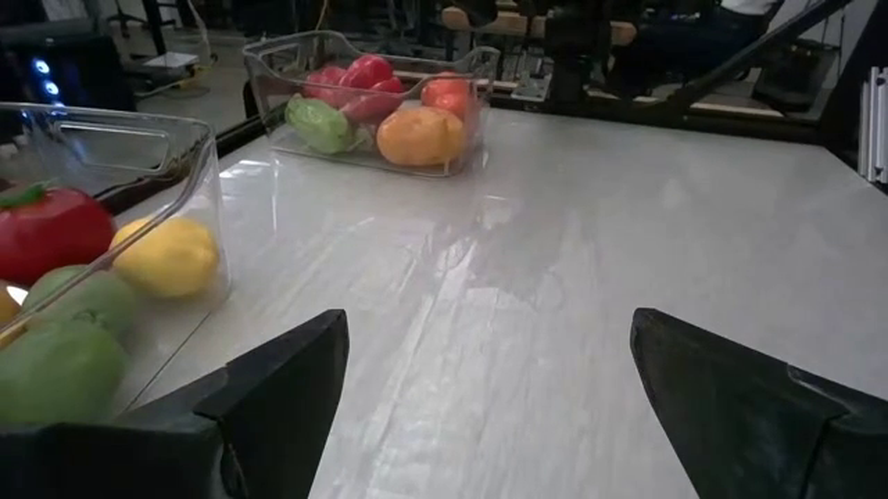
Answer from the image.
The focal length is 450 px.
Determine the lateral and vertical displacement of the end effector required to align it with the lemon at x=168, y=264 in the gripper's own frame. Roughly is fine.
Left 17 cm, down 4 cm.

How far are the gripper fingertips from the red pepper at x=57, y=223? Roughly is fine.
Roughly 28 cm.

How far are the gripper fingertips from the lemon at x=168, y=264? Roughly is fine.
Roughly 23 cm.

